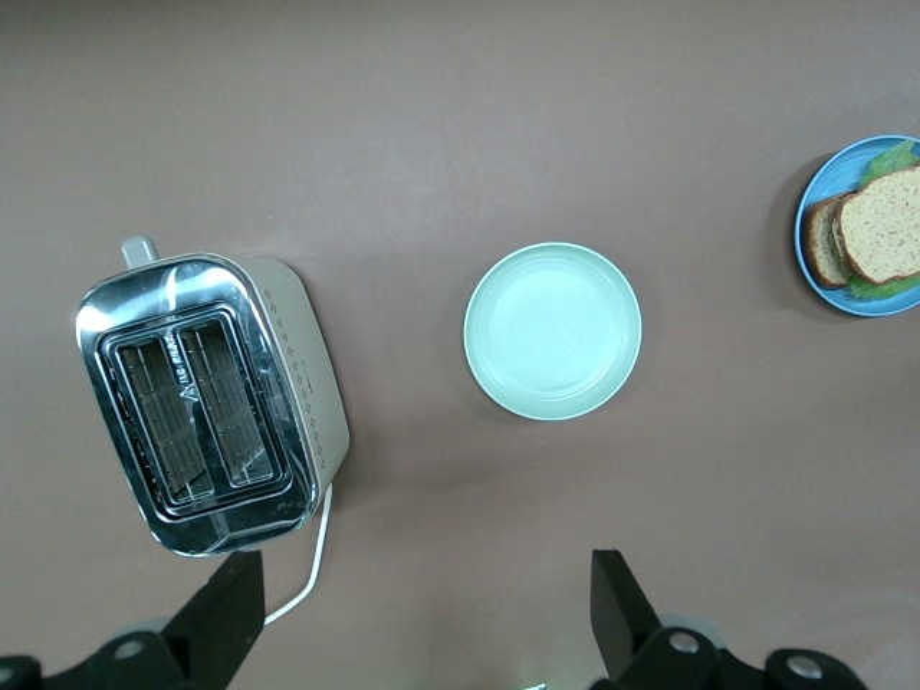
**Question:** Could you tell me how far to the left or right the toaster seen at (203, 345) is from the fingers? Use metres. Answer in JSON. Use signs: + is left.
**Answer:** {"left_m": 0.207}

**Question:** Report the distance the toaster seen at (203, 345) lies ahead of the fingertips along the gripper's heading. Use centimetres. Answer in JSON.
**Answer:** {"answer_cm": 30.0}

